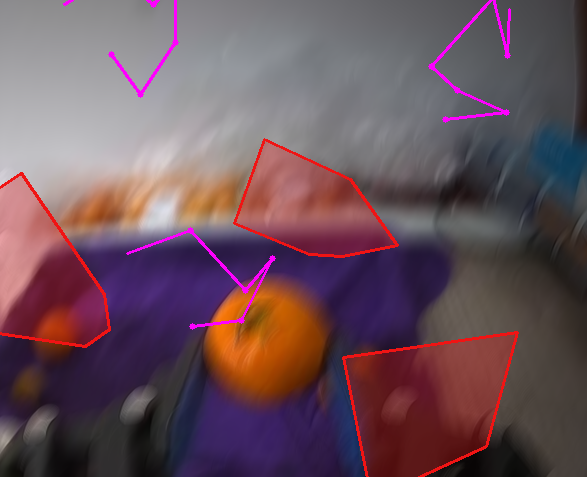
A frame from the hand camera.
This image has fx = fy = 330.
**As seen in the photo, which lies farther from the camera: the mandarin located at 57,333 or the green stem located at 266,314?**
The mandarin.

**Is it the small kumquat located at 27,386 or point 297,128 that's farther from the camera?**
Point 297,128.

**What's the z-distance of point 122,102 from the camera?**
40.6 cm.

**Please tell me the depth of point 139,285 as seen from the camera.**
29.5 cm.

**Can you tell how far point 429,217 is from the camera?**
28.6 cm.

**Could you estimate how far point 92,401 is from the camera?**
19.1 cm.

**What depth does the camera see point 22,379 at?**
18.0 cm.

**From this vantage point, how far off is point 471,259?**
27.7 cm.

